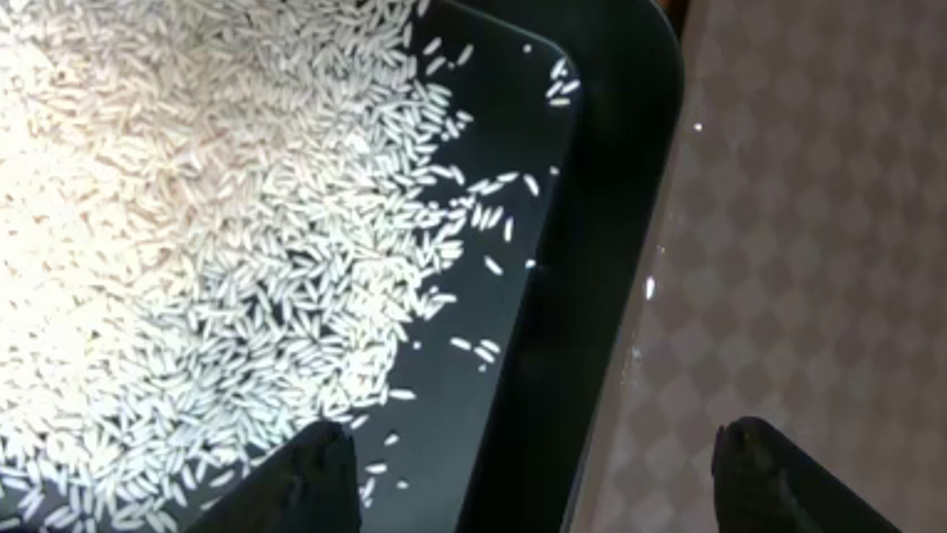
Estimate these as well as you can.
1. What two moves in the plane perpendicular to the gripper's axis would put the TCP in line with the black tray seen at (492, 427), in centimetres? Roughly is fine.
1 cm to the left; 9 cm down
